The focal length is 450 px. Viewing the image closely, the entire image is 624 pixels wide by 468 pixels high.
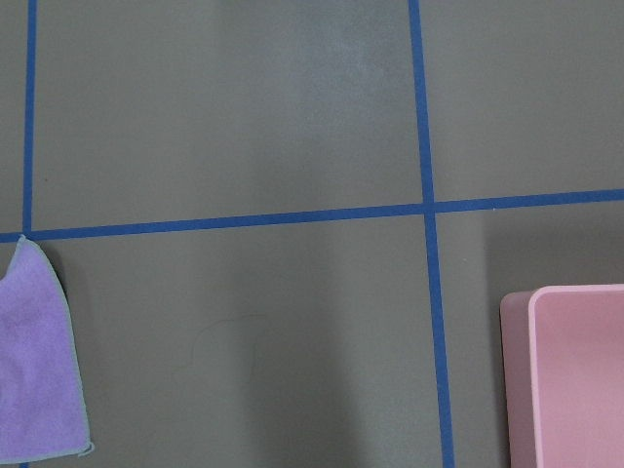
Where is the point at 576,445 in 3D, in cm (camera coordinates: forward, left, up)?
(37.9, -22.3, -18.0)

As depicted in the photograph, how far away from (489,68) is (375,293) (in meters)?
0.23

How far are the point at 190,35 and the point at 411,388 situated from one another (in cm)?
40.5

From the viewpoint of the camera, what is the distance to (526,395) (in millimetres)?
314

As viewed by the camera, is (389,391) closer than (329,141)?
Yes

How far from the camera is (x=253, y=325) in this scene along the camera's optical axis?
42.5 centimetres

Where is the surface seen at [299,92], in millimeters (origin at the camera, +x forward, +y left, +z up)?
(440, 13, 137)

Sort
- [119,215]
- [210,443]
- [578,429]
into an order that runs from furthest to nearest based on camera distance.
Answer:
[119,215], [210,443], [578,429]

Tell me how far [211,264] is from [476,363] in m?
0.26

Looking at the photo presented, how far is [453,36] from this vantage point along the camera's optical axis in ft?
1.40

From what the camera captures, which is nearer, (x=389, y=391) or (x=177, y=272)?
(x=389, y=391)

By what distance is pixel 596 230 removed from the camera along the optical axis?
39.5 centimetres

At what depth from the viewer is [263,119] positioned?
0.44 meters

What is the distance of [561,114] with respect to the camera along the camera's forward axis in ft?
1.34

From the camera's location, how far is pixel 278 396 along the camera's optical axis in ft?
1.37

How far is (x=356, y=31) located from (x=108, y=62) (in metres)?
0.26

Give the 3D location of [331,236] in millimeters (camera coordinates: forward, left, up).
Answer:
(424, -17, -4)

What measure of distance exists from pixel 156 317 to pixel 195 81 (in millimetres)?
238

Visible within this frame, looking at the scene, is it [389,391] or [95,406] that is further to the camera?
[95,406]

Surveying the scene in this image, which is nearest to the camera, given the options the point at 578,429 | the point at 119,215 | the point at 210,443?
the point at 578,429

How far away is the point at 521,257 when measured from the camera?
40.1 centimetres

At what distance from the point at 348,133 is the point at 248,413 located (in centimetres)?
28.0

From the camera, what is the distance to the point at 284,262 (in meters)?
0.43
